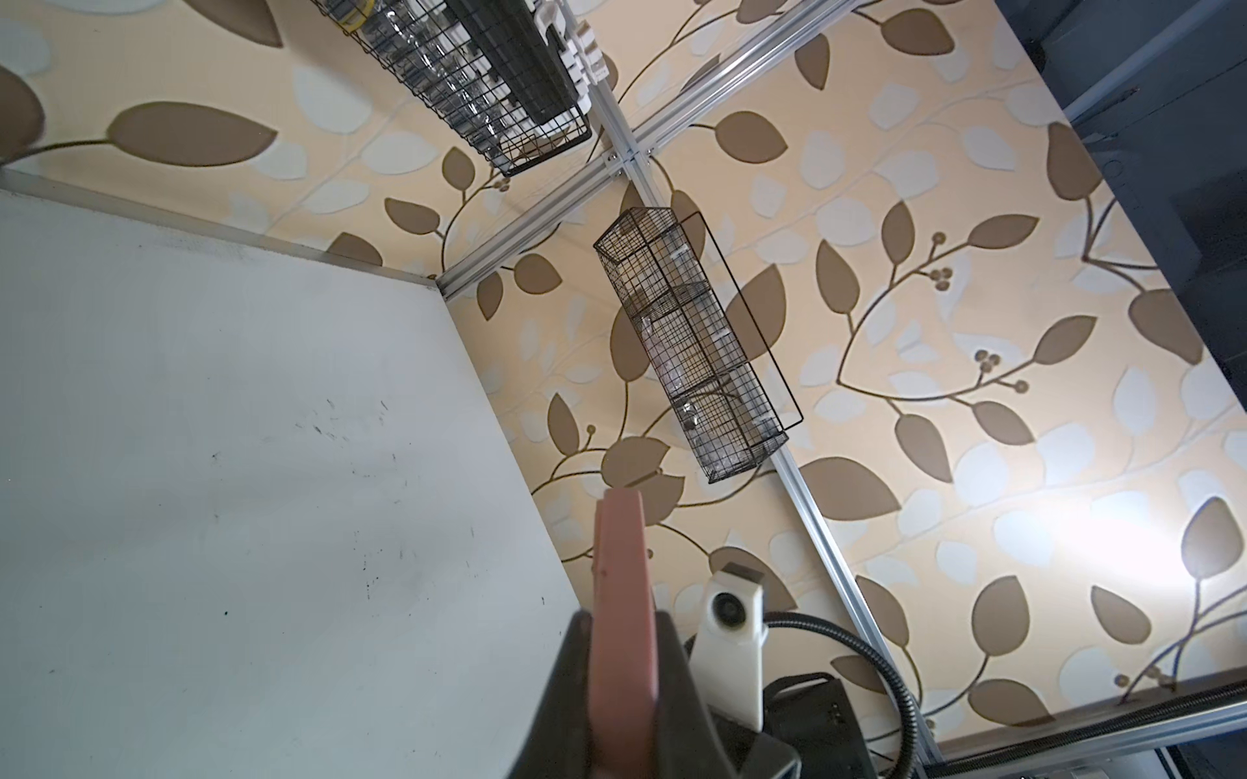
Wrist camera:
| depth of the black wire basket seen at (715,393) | 26.6 inches |
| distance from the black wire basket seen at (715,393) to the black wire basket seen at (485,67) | 19.6 inches |
